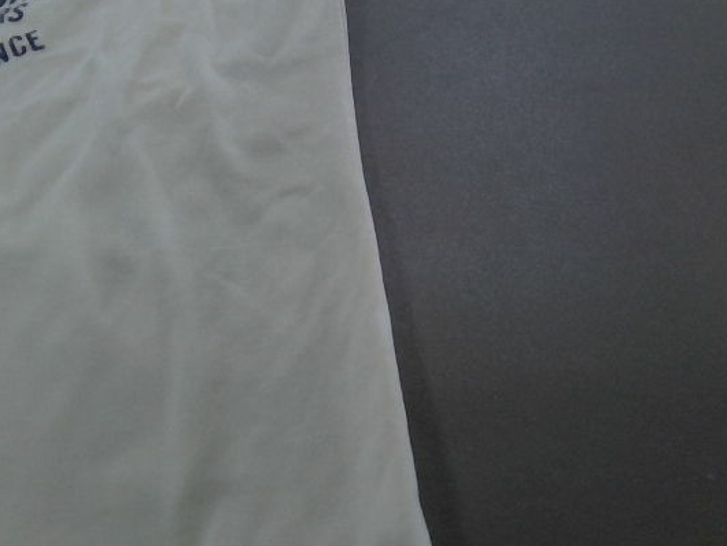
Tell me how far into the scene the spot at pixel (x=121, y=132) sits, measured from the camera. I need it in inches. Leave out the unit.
9.1
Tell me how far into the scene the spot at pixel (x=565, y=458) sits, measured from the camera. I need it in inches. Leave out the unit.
6.9
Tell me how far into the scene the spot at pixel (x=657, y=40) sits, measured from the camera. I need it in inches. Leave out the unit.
9.6
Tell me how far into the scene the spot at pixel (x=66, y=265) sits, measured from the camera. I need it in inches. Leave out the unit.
8.1
